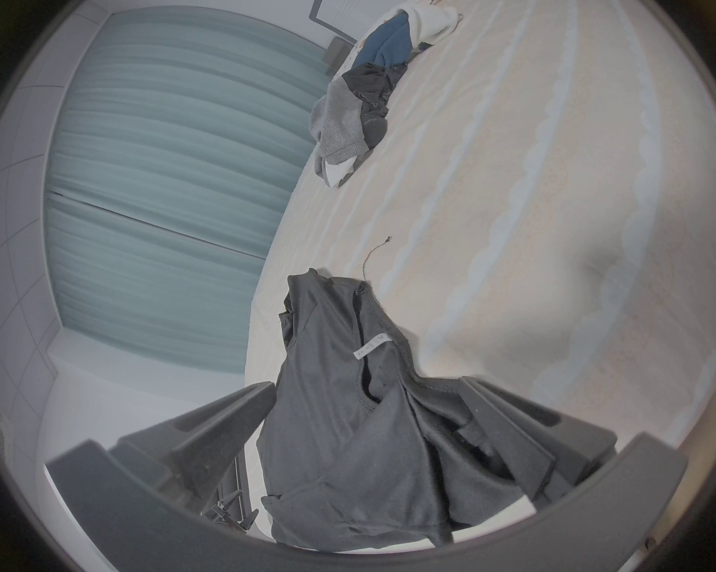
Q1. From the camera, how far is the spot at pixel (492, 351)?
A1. Maybe 10.1cm.

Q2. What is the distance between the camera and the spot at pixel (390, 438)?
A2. 12.7cm, roughly.

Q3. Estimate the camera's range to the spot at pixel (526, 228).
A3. Roughly 9.7cm from the viewpoint.

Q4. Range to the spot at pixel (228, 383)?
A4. About 205.4cm.

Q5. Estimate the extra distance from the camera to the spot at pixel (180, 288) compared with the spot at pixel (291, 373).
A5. The gap is 111.6cm.

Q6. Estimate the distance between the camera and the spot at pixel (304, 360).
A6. Depth: 30.8cm.

